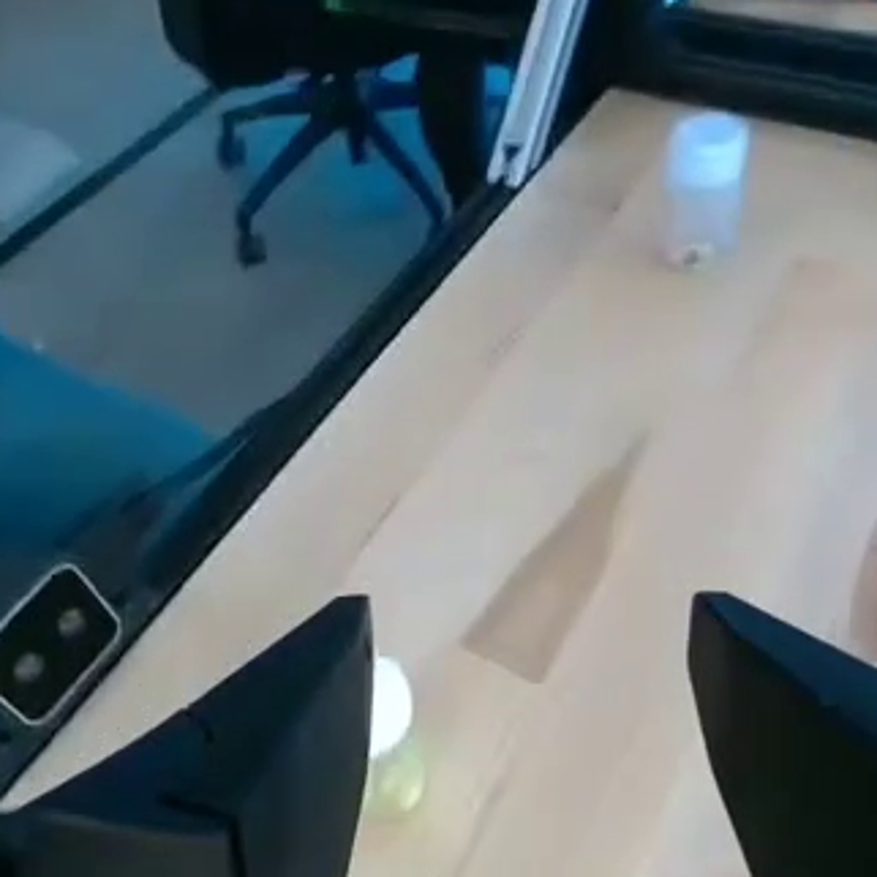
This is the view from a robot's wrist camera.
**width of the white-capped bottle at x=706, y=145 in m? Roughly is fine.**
0.03

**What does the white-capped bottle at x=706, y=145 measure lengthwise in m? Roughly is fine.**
0.06

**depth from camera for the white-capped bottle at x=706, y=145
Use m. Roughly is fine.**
0.36

